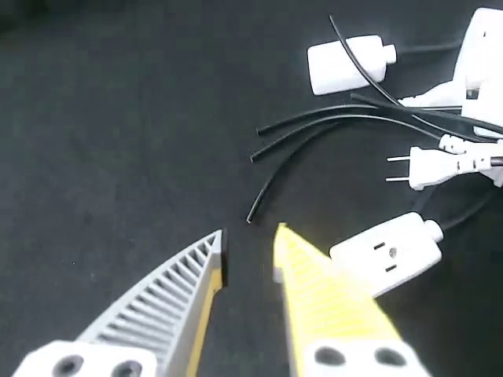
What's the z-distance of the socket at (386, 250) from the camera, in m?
0.173 meters from the camera.
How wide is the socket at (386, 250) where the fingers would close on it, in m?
It's about 0.028 meters across.
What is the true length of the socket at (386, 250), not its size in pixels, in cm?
I'd guess 4.6 centimeters.
